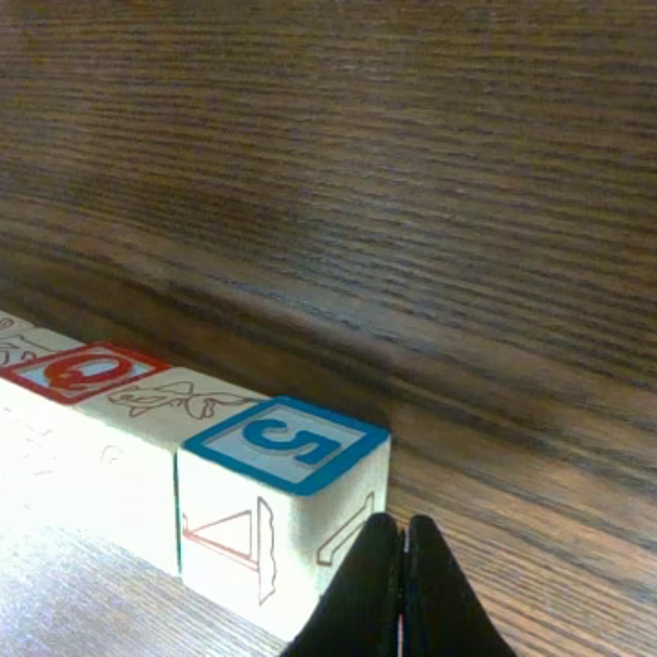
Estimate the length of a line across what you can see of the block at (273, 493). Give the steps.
Actual size ≈ 4.1 cm
Edge pixels: (215, 599), (320, 409)
Apparent size = √((320 − 215)² + (599 − 409)²) = 217 px
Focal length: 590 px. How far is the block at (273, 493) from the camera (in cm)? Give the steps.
Depth = focal length × actual size / apparent size = 590 × 4.1 / 217 = 11.1 cm
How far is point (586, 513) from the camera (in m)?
0.106
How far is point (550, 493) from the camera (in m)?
0.109
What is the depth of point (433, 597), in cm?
6.6
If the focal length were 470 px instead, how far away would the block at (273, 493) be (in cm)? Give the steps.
Depth = focal length × actual size / apparent size = 470 × 4.1 / 217 = 8.9 cm
